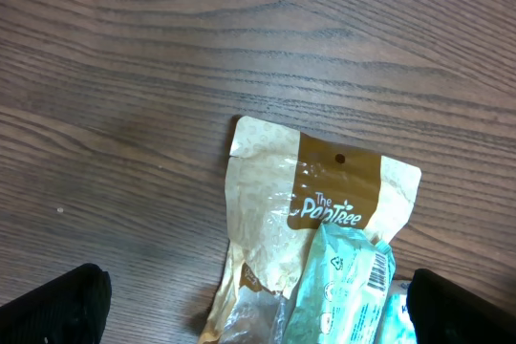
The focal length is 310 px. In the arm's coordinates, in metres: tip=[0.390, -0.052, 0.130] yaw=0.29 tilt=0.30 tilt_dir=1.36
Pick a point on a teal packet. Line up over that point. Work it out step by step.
Teal packet: pixel (349, 270)
Spot straight below the gripper: (230, 194)
Gap right in the picture ≈ 0.075 m
Gap up in the picture ≈ -0.049 m
Picture right, in the arm's axes = (cos(yaw), sin(yaw)) = (cos(0.29), sin(0.29)) = (0.958, 0.286)
Picture up, in the arm's axes = (-sin(yaw), cos(yaw)) = (-0.286, 0.958)
Move = gap right × picture right + gap up × picture up = 0.075 × (0.958, 0.286) + (-0.049) × (-0.286, 0.958) = (0.086, -0.025) m
Goal = tip + move = (0.390, -0.052) + (0.086, -0.025) = (0.476, -0.077) m
Length of the move = √(0.086² + (-0.025)²) = 0.090 m
Lined up to begin with (within 0.02 m)? 0.090 ≥ 0.02, so no
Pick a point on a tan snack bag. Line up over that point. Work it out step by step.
Tan snack bag: pixel (305, 181)
Spot straight below the gripper: (230, 194)
Gap right in the picture ≈ 0.048 m
Gap up in the picture ≈ 0.008 m
Picture right, in the arm's axes = (cos(yaw), sin(yaw)) = (cos(0.29), sin(0.29)) = (0.958, 0.286)
Picture up, in the arm's axes = (-sin(yaw), cos(yaw)) = (-0.286, 0.958)
Move = gap right × picture right + gap up × picture up = 0.048 × (0.958, 0.286) + 0.008 × (-0.286, 0.958) = (0.044, 0.021) m
Goal = tip + move = (0.390, -0.052) + (0.044, 0.021) = (0.434, -0.031) m
Length of the move = √(0.044² + 0.021²) = 0.049 m
Lined up to begin with (within 0.02 m)? 0.049 ≥ 0.02, so no
